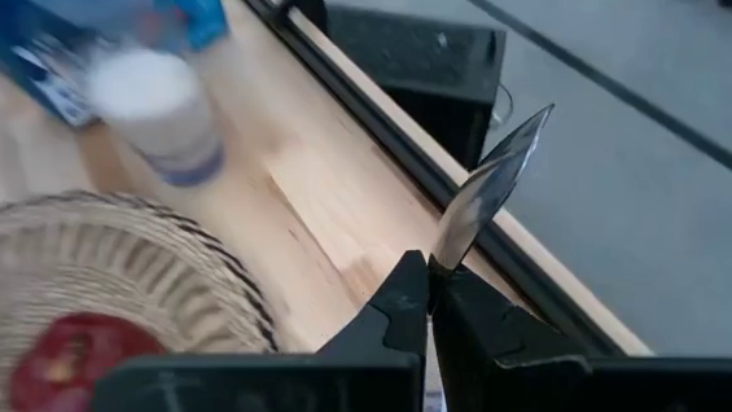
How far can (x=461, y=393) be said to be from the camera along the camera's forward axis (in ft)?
0.246

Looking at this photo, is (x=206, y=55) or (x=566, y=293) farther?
(x=206, y=55)

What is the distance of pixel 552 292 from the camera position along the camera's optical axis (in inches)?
11.38

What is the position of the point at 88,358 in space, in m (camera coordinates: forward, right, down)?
(0.212, -0.134, 0.074)

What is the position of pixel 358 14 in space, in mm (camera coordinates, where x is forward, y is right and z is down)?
(911, -16, -417)

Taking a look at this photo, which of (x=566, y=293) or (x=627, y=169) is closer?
(x=566, y=293)

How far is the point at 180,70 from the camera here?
0.311 meters

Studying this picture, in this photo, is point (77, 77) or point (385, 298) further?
point (77, 77)

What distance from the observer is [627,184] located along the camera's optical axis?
1.317 meters

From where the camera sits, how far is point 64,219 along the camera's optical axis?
1.183 feet

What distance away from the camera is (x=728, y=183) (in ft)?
4.233

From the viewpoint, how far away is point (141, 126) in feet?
1.004

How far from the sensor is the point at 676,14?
1.805 meters

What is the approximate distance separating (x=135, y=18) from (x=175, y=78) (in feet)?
0.497

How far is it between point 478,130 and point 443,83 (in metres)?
0.118

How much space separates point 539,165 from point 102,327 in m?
1.388

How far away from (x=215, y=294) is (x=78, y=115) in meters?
0.239
